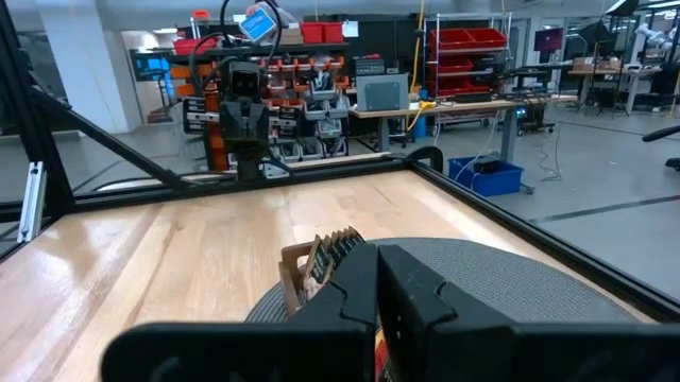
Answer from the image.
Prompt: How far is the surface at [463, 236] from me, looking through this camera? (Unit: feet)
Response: 1.6 feet

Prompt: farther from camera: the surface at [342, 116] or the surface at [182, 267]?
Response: the surface at [342, 116]

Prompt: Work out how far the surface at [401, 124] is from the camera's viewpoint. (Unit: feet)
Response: 11.1 feet

